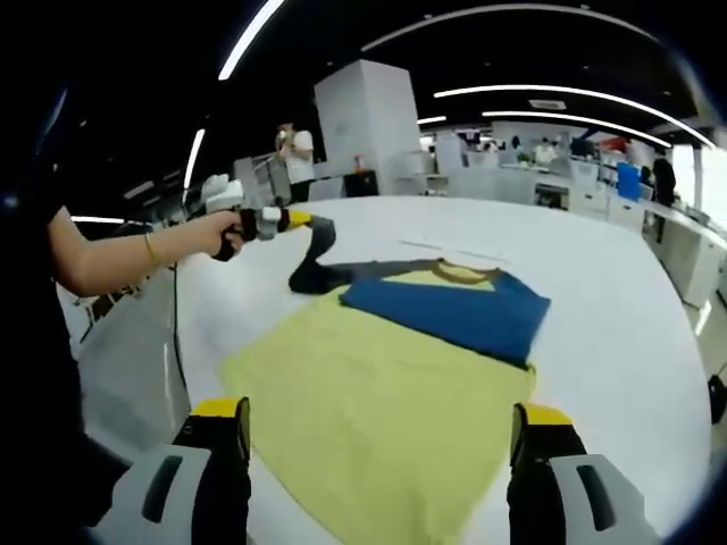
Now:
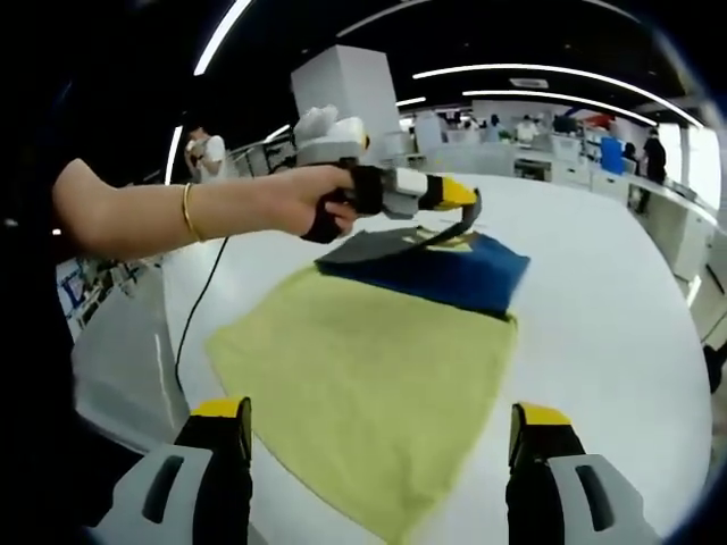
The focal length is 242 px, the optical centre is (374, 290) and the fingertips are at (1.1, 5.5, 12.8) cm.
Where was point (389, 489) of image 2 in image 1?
[400, 530]
